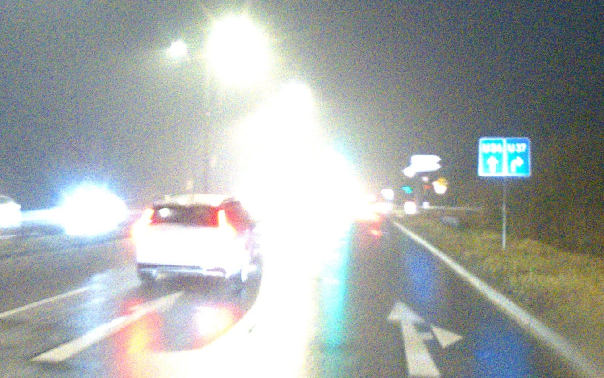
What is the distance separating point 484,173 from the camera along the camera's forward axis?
59.8ft

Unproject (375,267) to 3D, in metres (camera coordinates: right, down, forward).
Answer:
(1.67, 1.71, 16.37)

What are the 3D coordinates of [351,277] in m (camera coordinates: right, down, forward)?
(0.96, 1.64, 14.08)

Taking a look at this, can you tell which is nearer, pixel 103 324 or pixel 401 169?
pixel 103 324

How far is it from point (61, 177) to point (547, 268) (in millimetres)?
64243

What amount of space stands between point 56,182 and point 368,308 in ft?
212

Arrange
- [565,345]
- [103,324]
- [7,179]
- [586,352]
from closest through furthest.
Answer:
[586,352] → [565,345] → [103,324] → [7,179]

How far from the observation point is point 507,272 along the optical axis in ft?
44.6

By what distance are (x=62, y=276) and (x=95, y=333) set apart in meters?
5.34

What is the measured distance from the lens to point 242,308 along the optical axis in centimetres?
989

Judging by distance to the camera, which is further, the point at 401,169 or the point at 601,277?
the point at 401,169

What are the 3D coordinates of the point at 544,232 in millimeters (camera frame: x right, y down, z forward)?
(8556, 1463, 25516)

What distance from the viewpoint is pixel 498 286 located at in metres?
12.4

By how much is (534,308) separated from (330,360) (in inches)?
162

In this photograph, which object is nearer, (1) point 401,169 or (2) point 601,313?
(2) point 601,313

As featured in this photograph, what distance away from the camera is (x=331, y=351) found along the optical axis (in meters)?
7.44

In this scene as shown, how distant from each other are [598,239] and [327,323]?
11.3 meters

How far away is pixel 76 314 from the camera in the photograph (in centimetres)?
903

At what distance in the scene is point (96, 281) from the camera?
12336 mm

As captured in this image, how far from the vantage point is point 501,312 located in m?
10.2

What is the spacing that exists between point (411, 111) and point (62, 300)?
60318 mm

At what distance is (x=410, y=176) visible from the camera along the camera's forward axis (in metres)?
70.6

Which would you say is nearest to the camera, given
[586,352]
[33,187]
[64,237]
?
[586,352]
